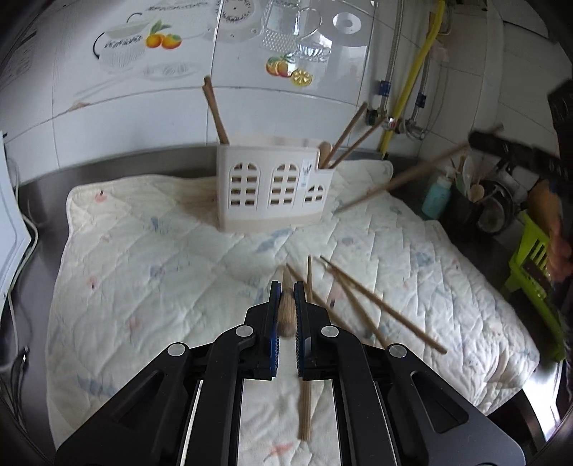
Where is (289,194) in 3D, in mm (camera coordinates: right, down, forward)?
(1, -59, 345)

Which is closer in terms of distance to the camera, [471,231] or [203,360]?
[203,360]

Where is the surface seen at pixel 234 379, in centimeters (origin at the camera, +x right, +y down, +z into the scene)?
(-1.6, 4.4, 5.4)

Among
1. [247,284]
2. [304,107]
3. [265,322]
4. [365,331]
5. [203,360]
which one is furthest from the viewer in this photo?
[304,107]

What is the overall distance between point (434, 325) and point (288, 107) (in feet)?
1.505

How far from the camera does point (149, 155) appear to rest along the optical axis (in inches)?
12.40

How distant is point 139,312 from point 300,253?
0.240 metres

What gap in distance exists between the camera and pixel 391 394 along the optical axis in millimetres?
50

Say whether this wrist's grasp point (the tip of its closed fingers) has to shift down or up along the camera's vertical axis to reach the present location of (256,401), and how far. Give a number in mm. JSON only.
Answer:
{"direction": "down", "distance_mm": 120}

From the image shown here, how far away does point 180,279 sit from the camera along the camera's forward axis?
0.834 ft

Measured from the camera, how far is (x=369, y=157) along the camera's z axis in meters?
0.525

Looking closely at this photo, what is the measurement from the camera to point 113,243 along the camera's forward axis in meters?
0.274

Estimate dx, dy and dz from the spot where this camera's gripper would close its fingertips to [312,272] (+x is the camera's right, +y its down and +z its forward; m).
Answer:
(0.033, 0.022, 0.174)

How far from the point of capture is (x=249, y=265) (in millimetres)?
297

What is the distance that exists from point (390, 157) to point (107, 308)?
694mm

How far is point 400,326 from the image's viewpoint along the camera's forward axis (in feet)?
0.798

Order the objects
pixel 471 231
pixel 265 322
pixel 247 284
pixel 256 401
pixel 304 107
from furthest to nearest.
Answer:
pixel 471 231 → pixel 304 107 → pixel 247 284 → pixel 256 401 → pixel 265 322

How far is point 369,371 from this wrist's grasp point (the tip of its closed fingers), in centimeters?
8.0

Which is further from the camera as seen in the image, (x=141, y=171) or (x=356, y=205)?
(x=356, y=205)

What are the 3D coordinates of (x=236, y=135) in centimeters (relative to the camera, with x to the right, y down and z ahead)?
(-10.1, -18.4, 38.8)

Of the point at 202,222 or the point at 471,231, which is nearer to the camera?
the point at 202,222

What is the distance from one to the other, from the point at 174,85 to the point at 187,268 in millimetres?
303

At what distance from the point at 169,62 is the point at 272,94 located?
0.205 meters

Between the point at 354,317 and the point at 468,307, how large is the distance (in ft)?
0.759

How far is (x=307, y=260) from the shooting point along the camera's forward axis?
12.69 inches

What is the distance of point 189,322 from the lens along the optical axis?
0.210 meters

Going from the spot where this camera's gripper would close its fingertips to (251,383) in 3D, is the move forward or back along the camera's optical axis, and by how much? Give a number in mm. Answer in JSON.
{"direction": "forward", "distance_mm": 41}
